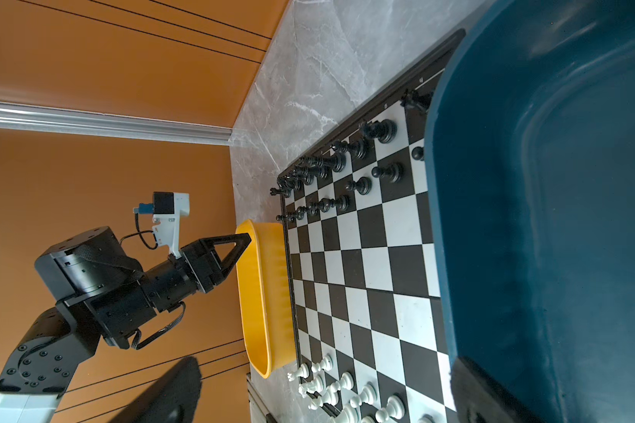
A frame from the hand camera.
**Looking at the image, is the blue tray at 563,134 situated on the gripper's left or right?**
Right

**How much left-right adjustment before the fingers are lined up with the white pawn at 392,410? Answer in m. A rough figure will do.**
Right by 0.06 metres

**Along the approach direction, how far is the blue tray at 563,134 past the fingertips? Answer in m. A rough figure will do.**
0.07 metres

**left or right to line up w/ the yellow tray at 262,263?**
Left

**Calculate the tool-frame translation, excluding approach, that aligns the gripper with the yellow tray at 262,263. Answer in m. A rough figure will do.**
Left by 0.09 metres; down by 0.15 metres

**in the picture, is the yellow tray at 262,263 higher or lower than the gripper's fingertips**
Higher

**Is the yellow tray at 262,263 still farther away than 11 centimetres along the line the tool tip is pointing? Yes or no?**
Yes

